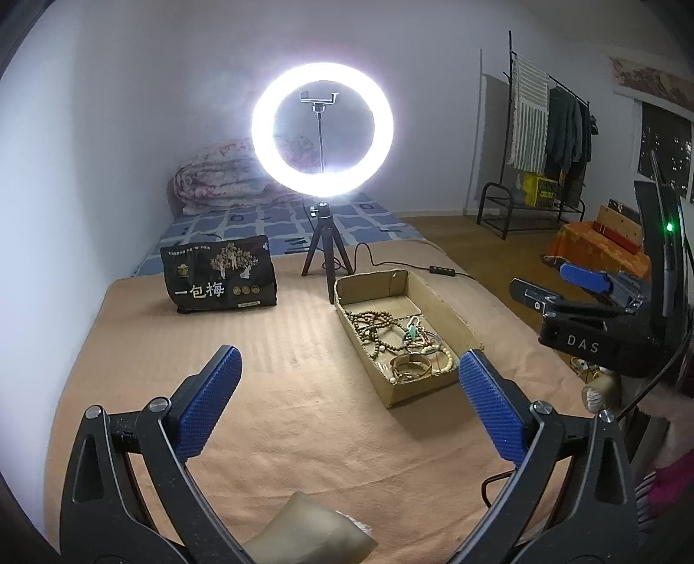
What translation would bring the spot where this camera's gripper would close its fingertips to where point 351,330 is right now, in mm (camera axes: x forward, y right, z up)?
(286, 5, -56)

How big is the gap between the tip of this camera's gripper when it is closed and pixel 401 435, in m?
0.252

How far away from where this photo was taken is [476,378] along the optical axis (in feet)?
0.298

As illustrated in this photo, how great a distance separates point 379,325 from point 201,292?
35.5 centimetres

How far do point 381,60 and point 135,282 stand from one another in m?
1.835

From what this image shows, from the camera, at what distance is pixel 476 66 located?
4.928 feet

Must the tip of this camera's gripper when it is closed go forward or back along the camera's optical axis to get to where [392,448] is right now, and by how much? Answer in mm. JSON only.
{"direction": "forward", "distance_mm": 151}

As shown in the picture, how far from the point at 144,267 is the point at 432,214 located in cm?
202.3

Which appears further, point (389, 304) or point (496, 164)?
point (496, 164)

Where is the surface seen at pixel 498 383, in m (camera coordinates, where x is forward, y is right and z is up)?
(0.079, 0.054, -0.039)

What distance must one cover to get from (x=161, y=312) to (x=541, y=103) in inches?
102.11

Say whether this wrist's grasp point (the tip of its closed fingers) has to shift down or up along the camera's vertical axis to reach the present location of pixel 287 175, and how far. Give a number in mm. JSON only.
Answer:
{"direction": "up", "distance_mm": 217}

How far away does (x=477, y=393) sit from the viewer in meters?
0.088

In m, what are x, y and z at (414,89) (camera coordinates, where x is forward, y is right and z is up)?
(1.527, 0.471, 1.304)

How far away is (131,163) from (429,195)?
1979 millimetres

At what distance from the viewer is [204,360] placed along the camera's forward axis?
389mm

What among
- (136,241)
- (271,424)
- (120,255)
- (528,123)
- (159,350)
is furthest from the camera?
(528,123)

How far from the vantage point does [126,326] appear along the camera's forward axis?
0.426 metres

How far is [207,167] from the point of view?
3.306ft

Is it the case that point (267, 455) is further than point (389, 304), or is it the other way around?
point (389, 304)

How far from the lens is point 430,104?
161.4cm

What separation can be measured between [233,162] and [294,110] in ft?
2.046

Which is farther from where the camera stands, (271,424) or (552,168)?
(552,168)

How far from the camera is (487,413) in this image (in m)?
0.079

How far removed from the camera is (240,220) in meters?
1.004

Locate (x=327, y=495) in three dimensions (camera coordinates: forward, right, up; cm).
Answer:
(22.6, -2.4, -25.2)

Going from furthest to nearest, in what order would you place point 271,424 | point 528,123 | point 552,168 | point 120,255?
point 552,168 → point 528,123 → point 120,255 → point 271,424
